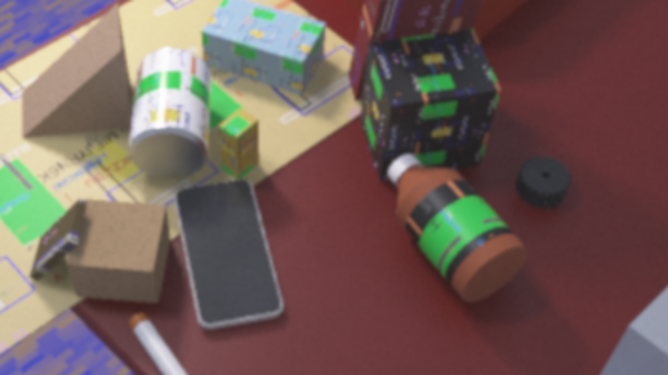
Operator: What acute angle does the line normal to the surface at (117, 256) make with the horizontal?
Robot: 90°
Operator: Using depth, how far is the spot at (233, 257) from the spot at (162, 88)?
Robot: 6.9 inches
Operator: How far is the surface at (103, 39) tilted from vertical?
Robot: 47°
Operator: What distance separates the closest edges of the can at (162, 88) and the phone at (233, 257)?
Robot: 0.5 inches
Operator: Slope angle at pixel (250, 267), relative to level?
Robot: 0°
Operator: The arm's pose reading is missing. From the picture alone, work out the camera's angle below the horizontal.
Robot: 51°
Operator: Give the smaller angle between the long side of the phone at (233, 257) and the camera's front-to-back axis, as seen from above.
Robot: 18°
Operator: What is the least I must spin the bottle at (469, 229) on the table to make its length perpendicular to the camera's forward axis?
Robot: 57°
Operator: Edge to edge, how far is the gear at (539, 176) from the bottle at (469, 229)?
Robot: 2.4 inches
